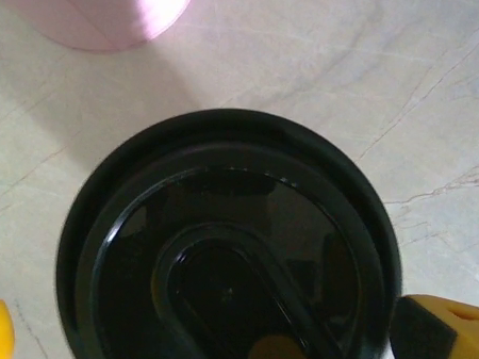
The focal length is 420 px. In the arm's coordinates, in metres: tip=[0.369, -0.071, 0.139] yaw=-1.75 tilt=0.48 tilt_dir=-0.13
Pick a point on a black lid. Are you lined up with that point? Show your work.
Black lid: at (227, 268)
Going straight down, the gripper lands at: (204, 303)
Error right in the image ≈ 0.005 m
Error up in the image ≈ 0.009 m
Image right, in the arm's axes = (cos(yaw), sin(yaw)) = (cos(-1.75), sin(-1.75)) = (-0.178, -0.984)
Image up, in the arm's axes = (-sin(yaw), cos(yaw)) = (0.984, -0.178)
Move = error right · image right + error up · image up = 0.005 · (-0.178, -0.984) + 0.009 · (0.984, -0.178) = (0.008, -0.007) m
Target = tip + move = (0.369, -0.071) + (0.008, -0.007) = (0.377, -0.078) m
Length of the move = √(0.008² + (-0.007)²) = 0.011 m
Lined up (within 0.02 m)? 0.011 < 0.02, so yes
